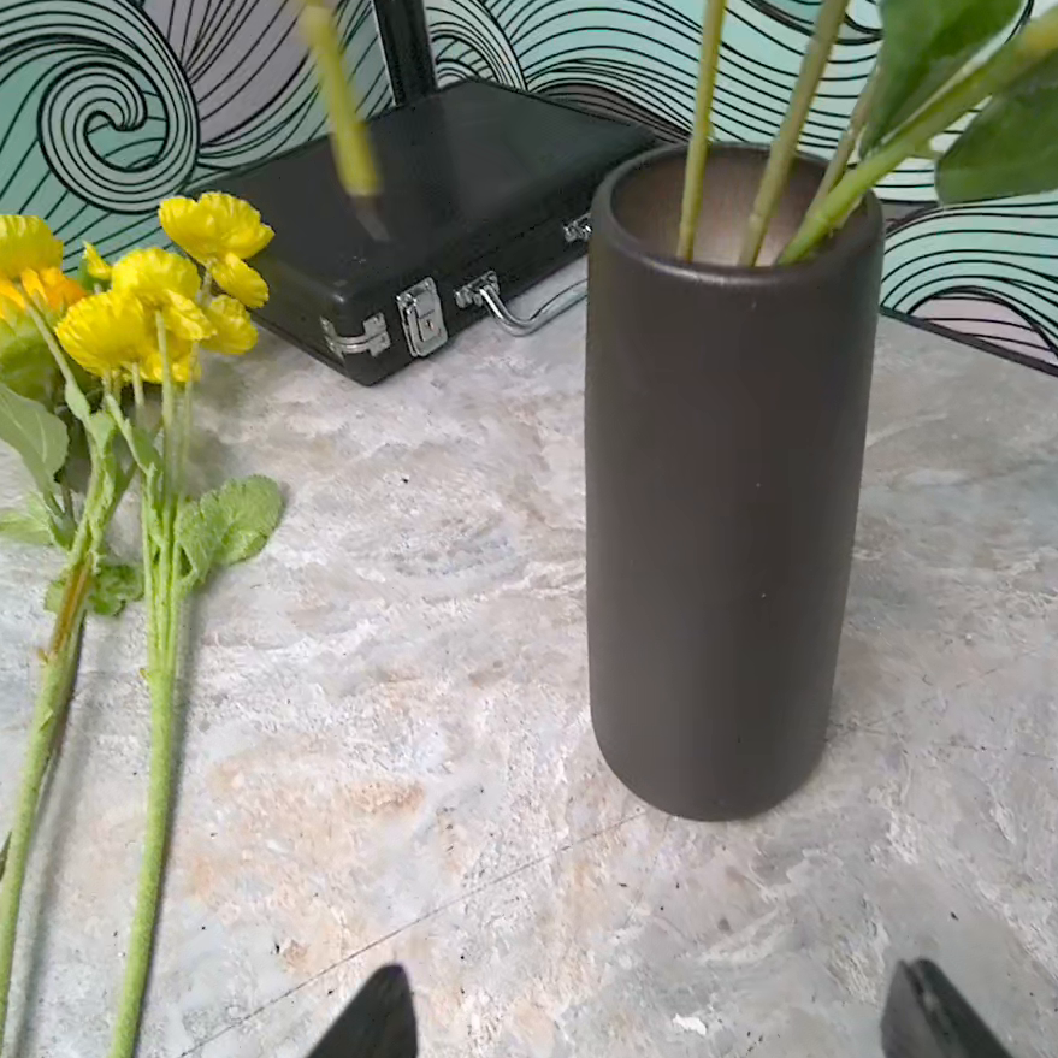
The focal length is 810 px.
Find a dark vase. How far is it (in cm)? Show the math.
Location: (723, 535)
Opposite edges: (586, 475), (858, 492)
Apparent size = √((858 − 586)² + (492 − 475)²) = 273 px
Actual size ≈ 8.0 cm
Distance from the camera = focal length × actual size / apparent size = 810 × 8.0 / 273 = 23.7 cm
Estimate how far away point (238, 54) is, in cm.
65.5
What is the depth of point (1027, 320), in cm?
55.0
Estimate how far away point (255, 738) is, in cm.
35.4
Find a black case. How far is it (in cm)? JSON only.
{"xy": [464, 208], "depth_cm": 55.1}
